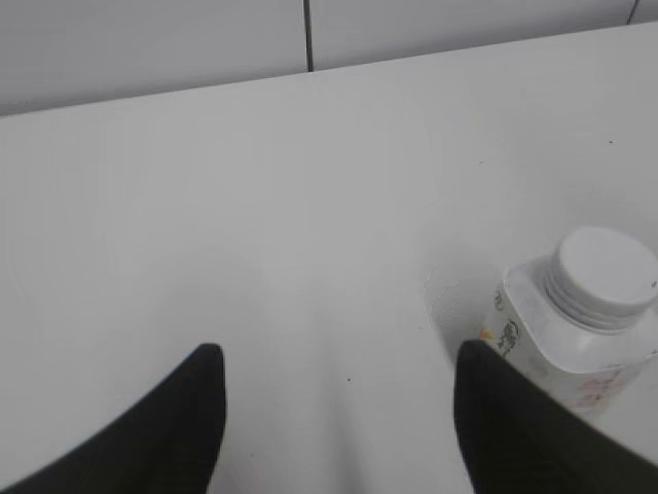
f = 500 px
**Question:** Left or right of the gripper: the bottle?
**Answer:** right

**Question:** How far forward until the jaws are level with the bottle?
**Answer:** 5.7 cm

